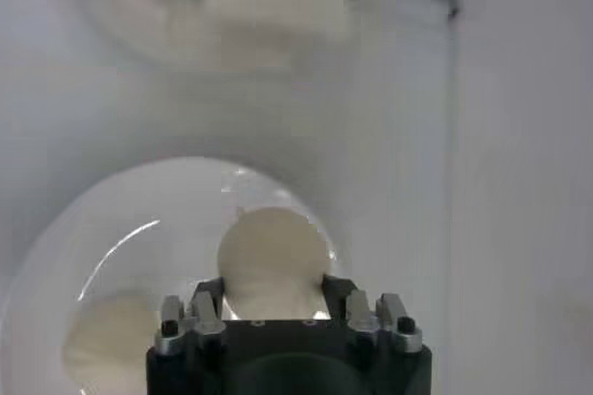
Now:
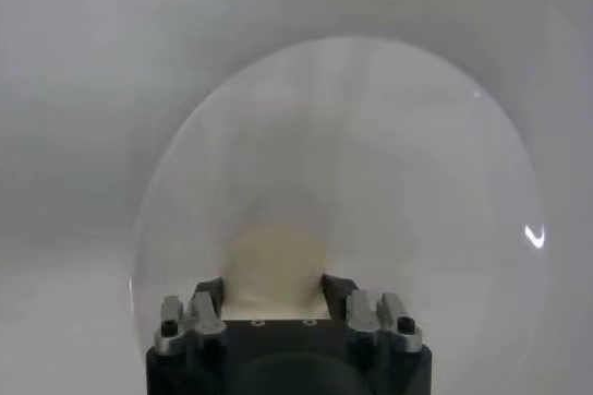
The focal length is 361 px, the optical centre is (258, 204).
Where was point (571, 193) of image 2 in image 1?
[376, 258]
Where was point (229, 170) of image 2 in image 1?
[87, 258]
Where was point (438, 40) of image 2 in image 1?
[262, 151]
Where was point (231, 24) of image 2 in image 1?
[93, 146]
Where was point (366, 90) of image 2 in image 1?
[198, 193]
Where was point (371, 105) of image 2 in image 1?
[203, 203]
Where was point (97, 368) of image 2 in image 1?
out of view
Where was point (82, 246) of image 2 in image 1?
out of view
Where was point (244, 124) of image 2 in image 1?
[98, 224]
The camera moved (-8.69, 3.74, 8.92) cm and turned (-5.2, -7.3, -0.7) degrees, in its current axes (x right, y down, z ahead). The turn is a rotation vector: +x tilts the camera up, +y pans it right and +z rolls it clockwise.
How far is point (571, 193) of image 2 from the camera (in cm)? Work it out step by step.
Same point in image 1: (376, 258)
Lens distortion: small
Without the rotation = (376, 258) rotated by (5.2, 7.3, 0.7) degrees = (427, 229)
Disparity in x = 427 − 571 = -144 px
Pixels from centre = 427 − 258 = 169 px
Depth = (focal length × move right − pixels from centre × move ahead) ÷ disparity = (361 × (-8.69) − 169 × 8.92) ÷ (-144) = (-3137.09 − 1507.48) ÷ (-144) = -4644.57 ÷ (-144) = 32.3 cm
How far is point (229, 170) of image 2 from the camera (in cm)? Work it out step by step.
Same point in image 1: (87, 258)
Lens distortion: small
Without the rotation = (87, 258) rotated by (5.2, 7.3, 0.7) degrees = (141, 221)
Disparity in x = 141 − 229 = -88 px
Pixels from centre = 141 − 258 = -117 px
Depth = (focal length × move right − pixels from centre × move ahead) ÷ disparity = (361 × (-8.69) − (-117) × 8.92) ÷ (-88) = (-3137.09 − (-1043.64)) ÷ (-88) = -2093.45 ÷ (-88) = 23.8 cm
